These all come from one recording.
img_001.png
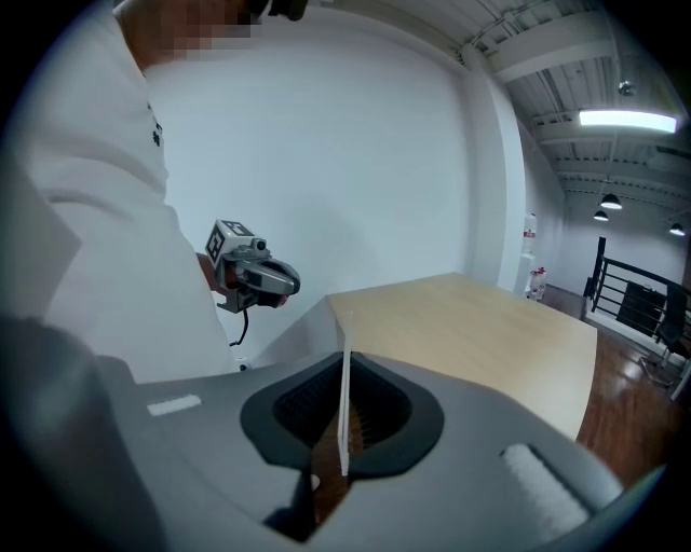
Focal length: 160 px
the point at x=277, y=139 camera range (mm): 613
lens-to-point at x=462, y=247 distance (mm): 1137
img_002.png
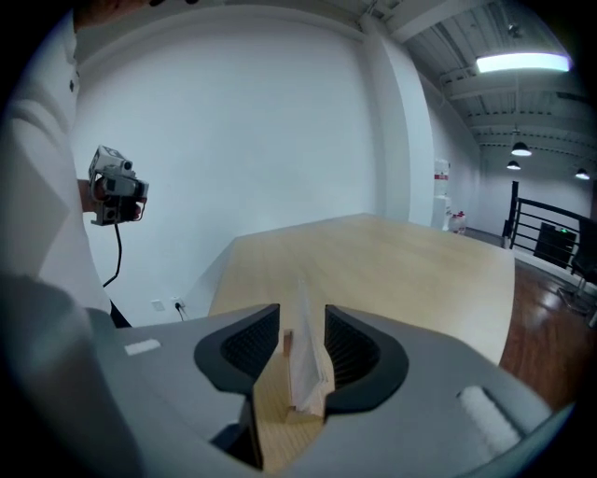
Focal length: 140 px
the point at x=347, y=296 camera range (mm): 291
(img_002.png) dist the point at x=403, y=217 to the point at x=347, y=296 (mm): 1136
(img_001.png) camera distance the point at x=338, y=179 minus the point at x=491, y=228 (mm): -274
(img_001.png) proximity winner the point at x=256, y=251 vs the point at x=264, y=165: point at x=256, y=251
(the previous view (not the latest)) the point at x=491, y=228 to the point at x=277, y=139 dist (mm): 1574
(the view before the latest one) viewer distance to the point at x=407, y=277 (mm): 1039
